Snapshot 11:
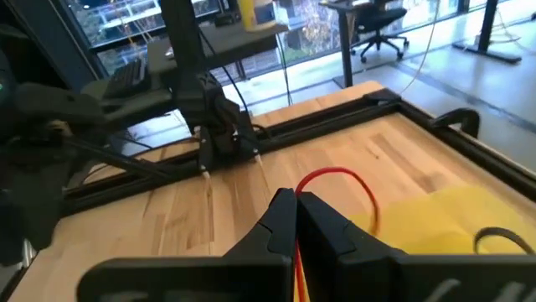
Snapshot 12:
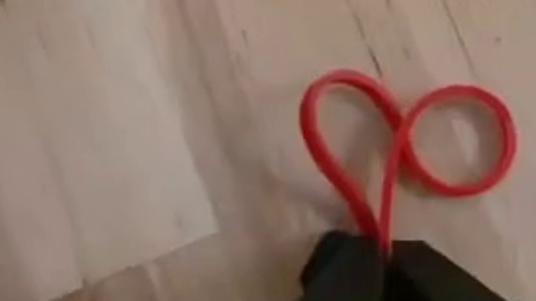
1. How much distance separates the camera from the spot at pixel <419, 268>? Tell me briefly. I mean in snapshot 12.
About 0.083 m from the camera.
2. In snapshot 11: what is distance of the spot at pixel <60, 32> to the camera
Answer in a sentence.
The camera is 2.410 m from the spot at pixel <60, 32>.
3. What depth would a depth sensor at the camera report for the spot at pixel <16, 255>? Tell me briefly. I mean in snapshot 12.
Roughly 0.086 m.
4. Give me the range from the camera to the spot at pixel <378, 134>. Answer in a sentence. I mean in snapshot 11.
The spot at pixel <378, 134> sits about 0.522 m away.
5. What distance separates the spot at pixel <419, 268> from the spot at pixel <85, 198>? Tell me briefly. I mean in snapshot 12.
About 0.045 m.
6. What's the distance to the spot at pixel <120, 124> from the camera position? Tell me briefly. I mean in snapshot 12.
Maybe 0.084 m.
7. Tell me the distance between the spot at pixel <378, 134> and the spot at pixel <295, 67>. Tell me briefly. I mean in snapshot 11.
Looks like 3.191 m.
